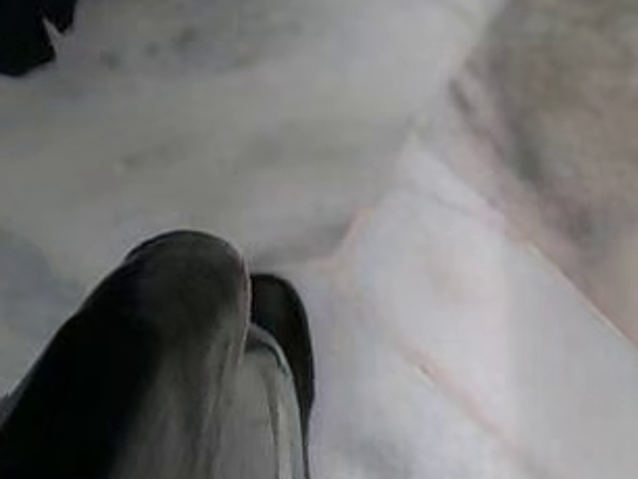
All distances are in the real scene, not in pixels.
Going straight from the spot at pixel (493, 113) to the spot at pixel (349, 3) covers 0.131 m.
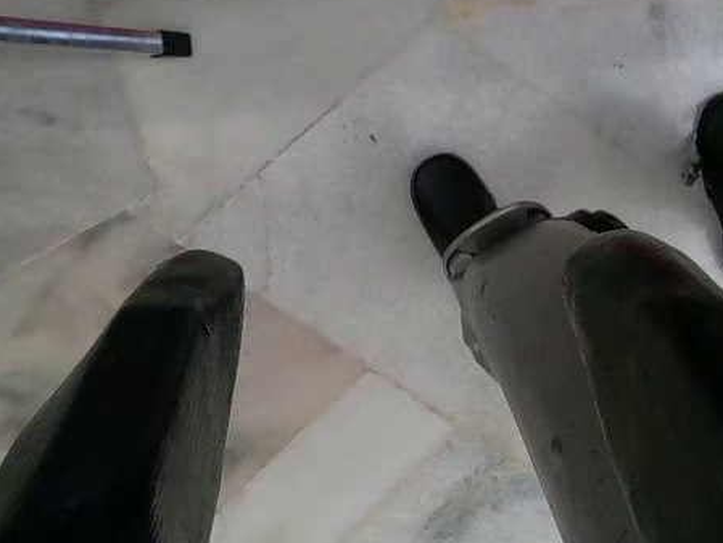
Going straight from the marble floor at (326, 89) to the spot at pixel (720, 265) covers 0.421 m.
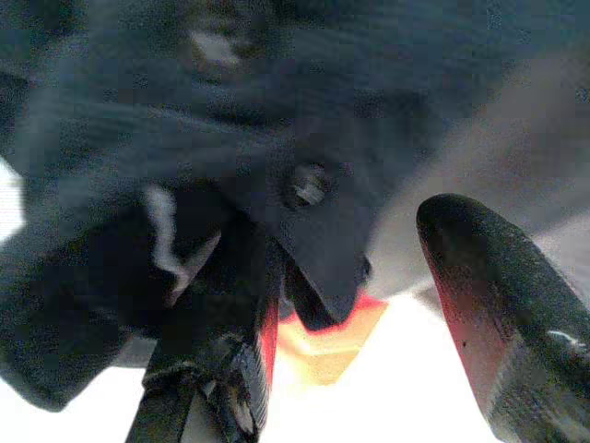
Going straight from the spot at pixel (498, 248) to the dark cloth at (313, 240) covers 0.036 m.
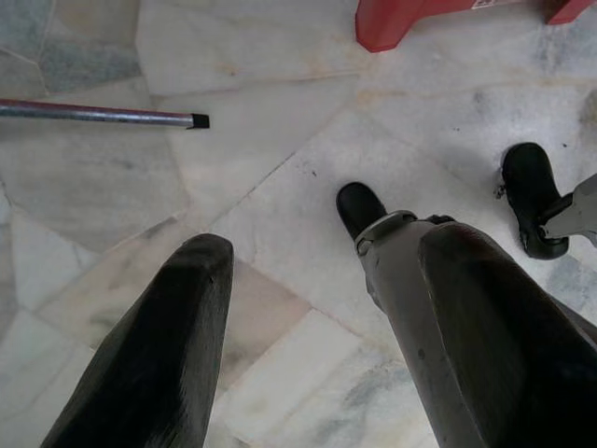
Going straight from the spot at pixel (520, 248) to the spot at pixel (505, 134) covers 0.192 m.
